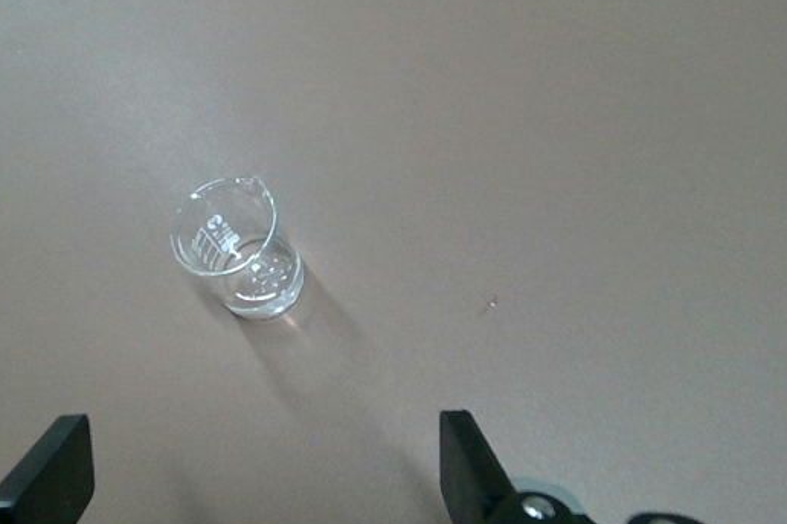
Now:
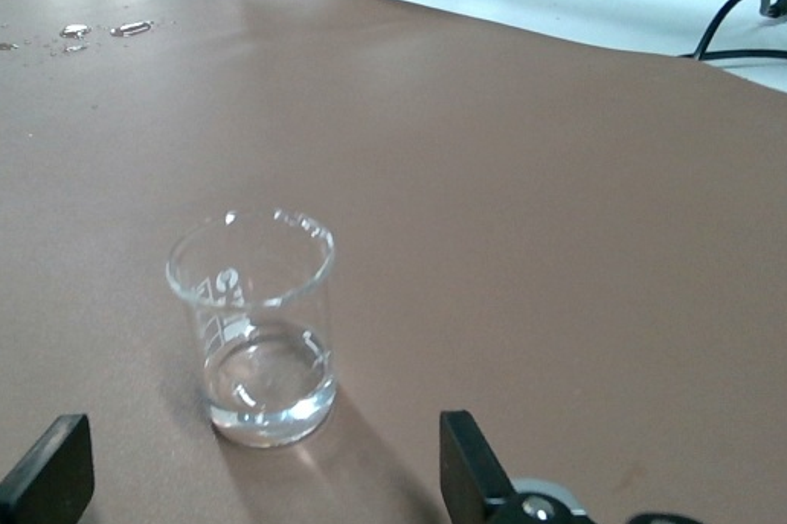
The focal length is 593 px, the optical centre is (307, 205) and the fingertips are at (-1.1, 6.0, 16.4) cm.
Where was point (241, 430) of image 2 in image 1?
[249, 312]
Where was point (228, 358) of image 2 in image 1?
[227, 264]
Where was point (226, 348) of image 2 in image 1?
[225, 256]
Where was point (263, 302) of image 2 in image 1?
[244, 235]
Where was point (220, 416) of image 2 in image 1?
[233, 307]
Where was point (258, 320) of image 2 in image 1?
[242, 241]
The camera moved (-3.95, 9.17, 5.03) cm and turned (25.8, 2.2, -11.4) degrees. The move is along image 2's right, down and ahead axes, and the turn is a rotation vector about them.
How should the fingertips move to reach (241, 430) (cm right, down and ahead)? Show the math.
In image 1: (249, 312)
Lens distortion: small
Without the rotation = (249, 312) rotated by (-25.8, -2.2, 11.4) degrees = (156, 615)
Disparity in y = 615 − 430 = 185 px
Pixels from centre = 615 − 205 = 410 px
Depth = (focal length × move down − pixels from centre × move ahead) / disparity = (593 × 9.17 − 410 × 5.03) / 185 = (5437.81 − 2062.3) / 185 = 3375.51 / 185 = 18.2 cm
Right of the camera = (x − centre x) × depth / focal length = (241 − 307) × 18.2 / 593 = -2.0 cm
Down from the camera = (y − centre y) × depth / focal length = (430 − 205) × 18.2 / 593 = 6.9 cm
From the fingertips = (right, down, depth) − fingertips = (-2.0, 6.9, 18.2) − (-1.1, 6.0, 16.4) = (-0.9, 0.9, 1.8) cm
Between the fingers? no
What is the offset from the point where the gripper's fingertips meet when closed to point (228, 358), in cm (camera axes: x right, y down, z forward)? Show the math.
In image 1: (227, 264)
Lens distortion: small
Without the rotation = (227, 264) rotated by (-25.8, -2.2, 11.4) degrees = (147, 543)
Disparity in y = 543 − 358 = 185 px
Pixels from centre = 543 − 205 = 338 px
Depth = (focal length × move down − pixels from centre × move ahead) / disparity = (593 × 9.17 − 338 × 5.03) / 185 = (5437.81 − 1700.14) / 185 = 3737.67 / 185 = 20.2 cm
Right of the camera = (x − centre x) × depth / focal length = (228 − 307) × 20.2 / 593 = -2.7 cm
Down from the camera = (y − centre y) × depth / focal length = (358 − 205) × 20.2 / 593 = 5.2 cm
From the fingertips = (right, down, depth) − fingertips = (-2.7, 5.2, 20.2) − (-1.1, 6.0, 16.4) = (-1.6, -0.8, 3.8) cm
Between the fingers? no
